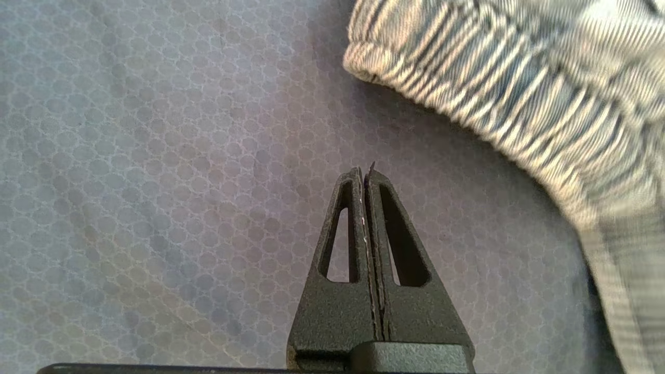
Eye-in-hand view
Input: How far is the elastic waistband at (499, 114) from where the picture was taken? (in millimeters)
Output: 147 millimeters
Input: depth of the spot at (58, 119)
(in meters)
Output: 0.140 meters
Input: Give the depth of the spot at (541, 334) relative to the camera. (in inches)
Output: 7.0 inches
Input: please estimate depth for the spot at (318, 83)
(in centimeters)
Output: 17.0 centimeters
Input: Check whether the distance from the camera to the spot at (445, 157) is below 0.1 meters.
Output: No
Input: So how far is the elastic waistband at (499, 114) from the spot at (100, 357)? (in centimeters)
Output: 19.9 centimeters
